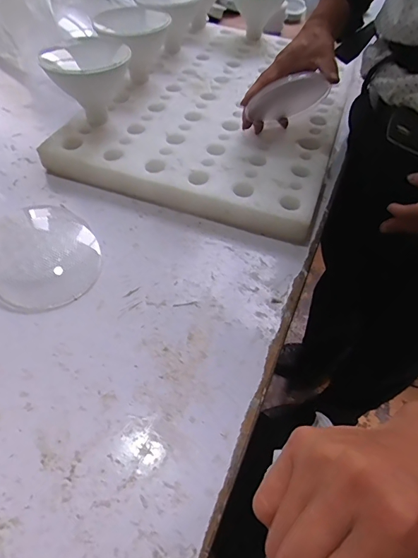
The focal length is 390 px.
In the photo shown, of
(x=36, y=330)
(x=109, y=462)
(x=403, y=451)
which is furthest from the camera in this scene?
(x=36, y=330)

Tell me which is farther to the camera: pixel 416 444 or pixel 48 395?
pixel 48 395

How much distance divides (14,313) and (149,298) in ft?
0.437

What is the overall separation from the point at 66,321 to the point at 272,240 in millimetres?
253

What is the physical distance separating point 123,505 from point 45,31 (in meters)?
0.669

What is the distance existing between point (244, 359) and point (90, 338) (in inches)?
5.92

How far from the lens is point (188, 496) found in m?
0.302

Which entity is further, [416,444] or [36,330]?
[36,330]

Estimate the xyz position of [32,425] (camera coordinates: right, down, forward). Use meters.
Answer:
(-0.147, 0.121, 0.327)

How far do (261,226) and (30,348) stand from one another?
11.28 inches

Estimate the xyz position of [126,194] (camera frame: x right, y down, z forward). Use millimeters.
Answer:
(-108, -110, 516)

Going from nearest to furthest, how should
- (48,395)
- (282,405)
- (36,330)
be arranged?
(48,395) → (36,330) → (282,405)

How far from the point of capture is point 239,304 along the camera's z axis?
419 mm

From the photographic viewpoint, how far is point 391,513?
0.449 feet

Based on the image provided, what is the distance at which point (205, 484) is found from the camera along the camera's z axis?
0.308 metres

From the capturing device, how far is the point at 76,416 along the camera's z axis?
334mm

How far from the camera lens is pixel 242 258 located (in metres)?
0.463

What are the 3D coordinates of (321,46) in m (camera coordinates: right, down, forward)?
(0.141, -0.290, 0.492)

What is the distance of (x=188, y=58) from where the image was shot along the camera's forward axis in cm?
71.2

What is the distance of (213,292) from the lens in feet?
1.398

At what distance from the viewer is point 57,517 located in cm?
28.8

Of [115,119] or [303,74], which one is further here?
[115,119]

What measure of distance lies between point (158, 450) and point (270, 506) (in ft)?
0.531
